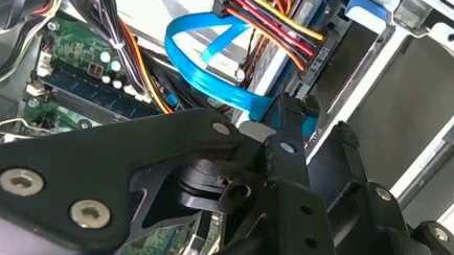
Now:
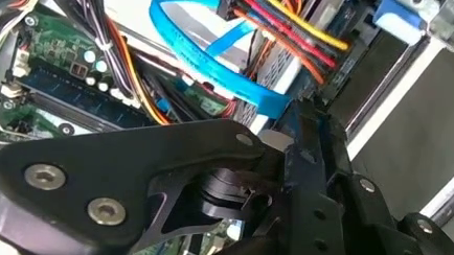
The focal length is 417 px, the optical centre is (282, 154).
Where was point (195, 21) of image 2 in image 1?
hidden
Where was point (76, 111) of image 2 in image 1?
[94, 107]
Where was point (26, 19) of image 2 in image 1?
[49, 24]
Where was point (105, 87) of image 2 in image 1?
[119, 84]
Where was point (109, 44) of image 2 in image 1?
[121, 43]
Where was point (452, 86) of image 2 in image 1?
[432, 74]
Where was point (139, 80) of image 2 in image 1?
[149, 77]
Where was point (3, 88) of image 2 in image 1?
[28, 87]
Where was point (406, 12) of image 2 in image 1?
[373, 4]
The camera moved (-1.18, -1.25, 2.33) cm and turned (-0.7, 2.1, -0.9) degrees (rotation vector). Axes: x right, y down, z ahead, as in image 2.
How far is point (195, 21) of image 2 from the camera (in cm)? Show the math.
In image 1: hidden, so can't triangulate
Depth: about 29.8 cm
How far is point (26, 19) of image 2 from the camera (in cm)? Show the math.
In image 1: (49, 24)
Lens distortion: small
Without the rotation = (49, 24) rotated by (0.7, -2.1, 0.9) degrees = (30, 12)
Shift in y = 12 - 19 = -7 px, too small to triangulate
Depth: about 27.4 cm
